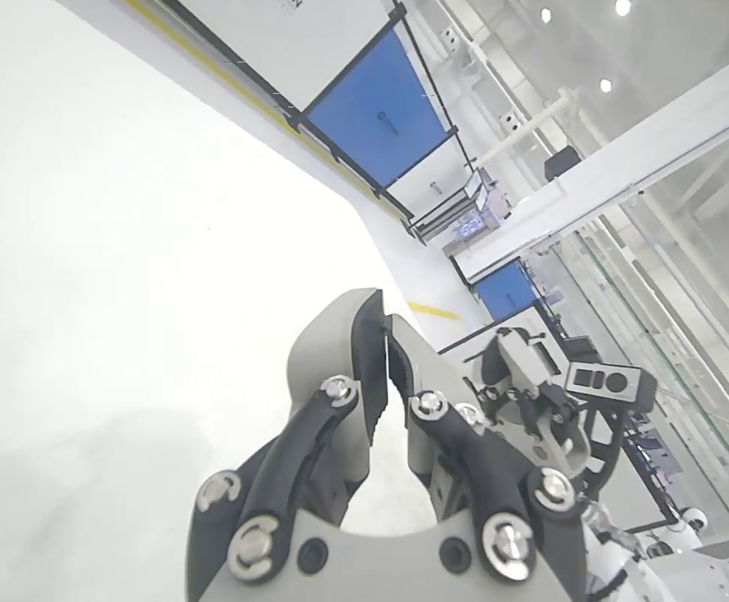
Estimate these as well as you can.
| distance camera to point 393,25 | 2.1 m. |
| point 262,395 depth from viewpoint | 0.3 m. |
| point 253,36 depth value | 1.9 m. |
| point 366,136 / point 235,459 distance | 2.9 m. |
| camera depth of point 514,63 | 4.4 m. |
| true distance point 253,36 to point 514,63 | 3.9 m. |
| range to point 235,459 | 0.2 m. |
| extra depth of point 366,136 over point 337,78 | 0.5 m. |
